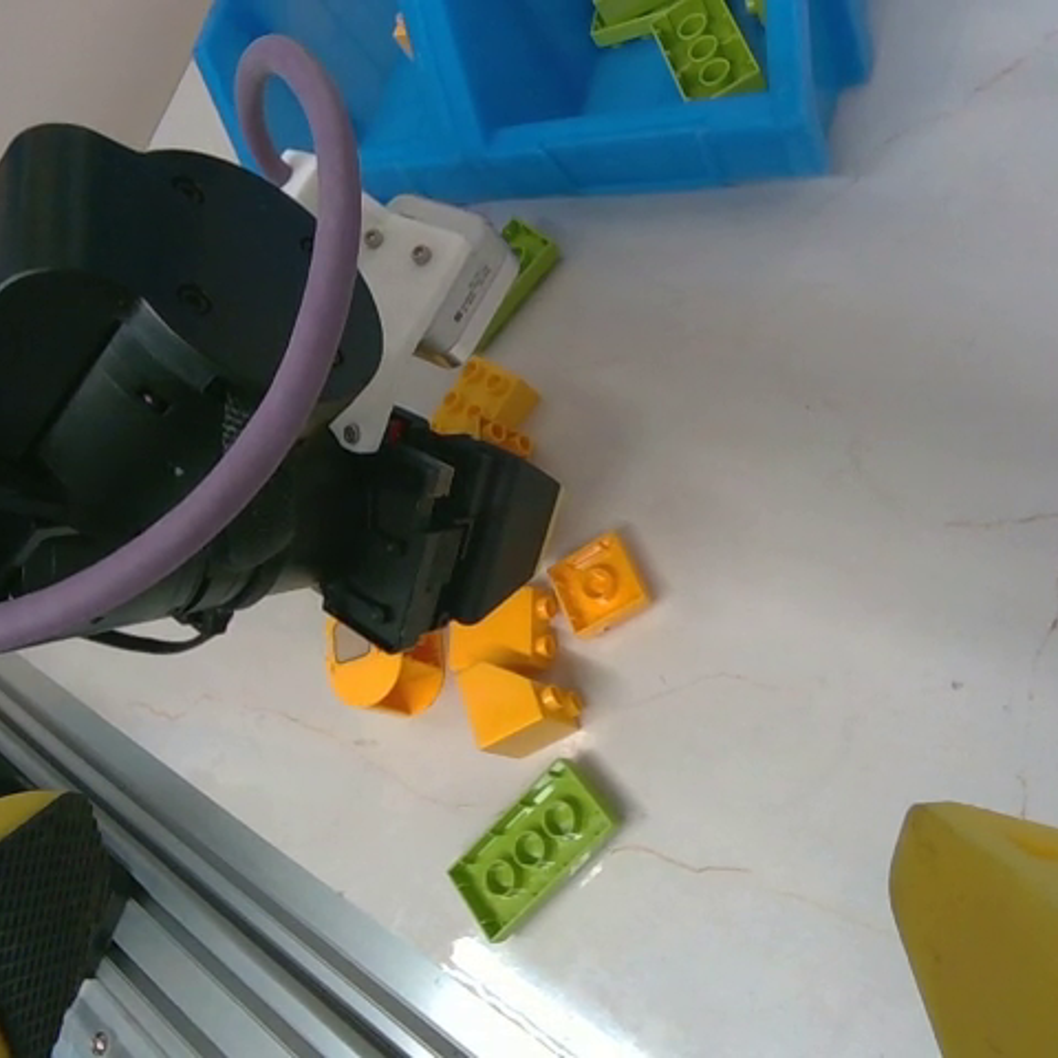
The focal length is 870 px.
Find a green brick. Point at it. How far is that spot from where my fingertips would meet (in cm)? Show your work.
Where the fingertips would meet: pixel (493, 838), depth ≈ 9.4 cm
Green brick: pixel (536, 847), depth ≈ 31.8 cm
Ahead = object depth - fingertip depth = 31.8 - 9.4 = 22.4 cm
Right of the fingertips ≈ 1.9 cm
Down from the fingertips ≈ 8.3 cm
Distance = √(ahead² + right² + down²) = √(22.4² + 1.9² + 8.3²) = 24.0 cm
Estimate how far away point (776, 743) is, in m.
0.292
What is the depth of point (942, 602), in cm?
27.9
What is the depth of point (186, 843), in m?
0.425
